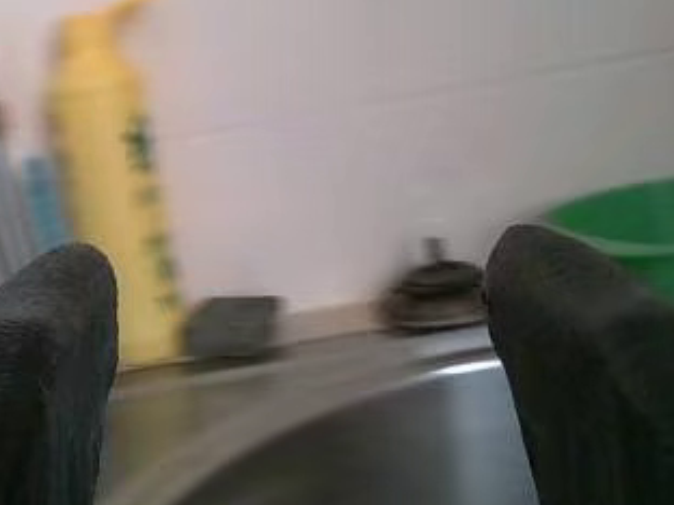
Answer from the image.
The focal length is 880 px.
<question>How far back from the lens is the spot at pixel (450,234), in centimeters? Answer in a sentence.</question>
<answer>The spot at pixel (450,234) has a depth from the camera of 49.0cm.</answer>
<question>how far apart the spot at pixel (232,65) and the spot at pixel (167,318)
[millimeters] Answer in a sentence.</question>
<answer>The 3D distance between the spot at pixel (232,65) and the spot at pixel (167,318) comes to 136mm.</answer>
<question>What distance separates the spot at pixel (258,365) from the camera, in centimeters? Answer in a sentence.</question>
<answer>The spot at pixel (258,365) appears at a camera distance of 43.1cm.</answer>
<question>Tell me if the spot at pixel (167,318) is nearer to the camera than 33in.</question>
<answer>yes</answer>
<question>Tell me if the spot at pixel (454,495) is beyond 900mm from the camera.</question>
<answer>no</answer>
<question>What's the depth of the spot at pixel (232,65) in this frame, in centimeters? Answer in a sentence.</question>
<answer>The distance from the camera to the spot at pixel (232,65) is 45.3cm.</answer>
